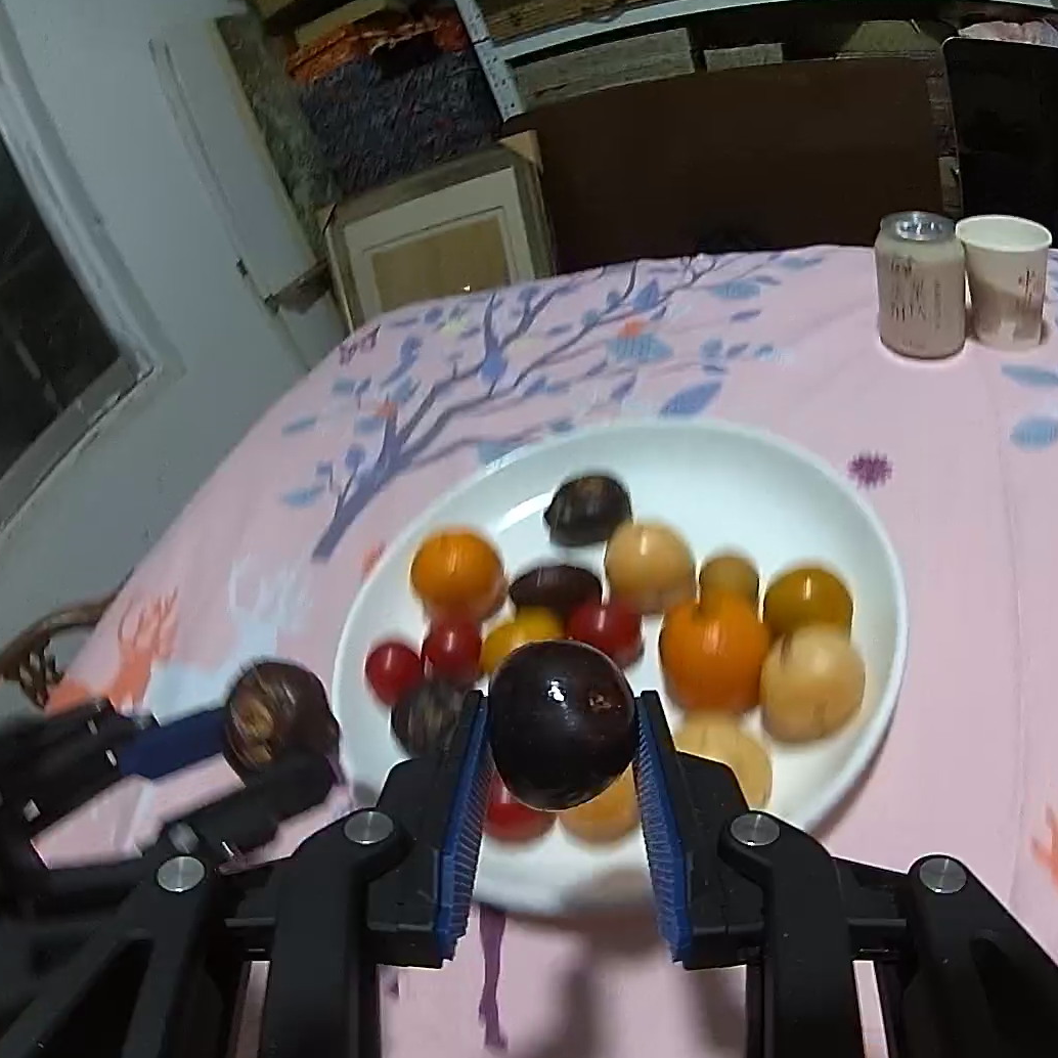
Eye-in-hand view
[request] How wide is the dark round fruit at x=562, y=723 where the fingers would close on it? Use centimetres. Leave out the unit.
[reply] 2.6
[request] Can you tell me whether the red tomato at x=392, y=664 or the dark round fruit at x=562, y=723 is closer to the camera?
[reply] dark round fruit
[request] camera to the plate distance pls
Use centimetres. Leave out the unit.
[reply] 31.8
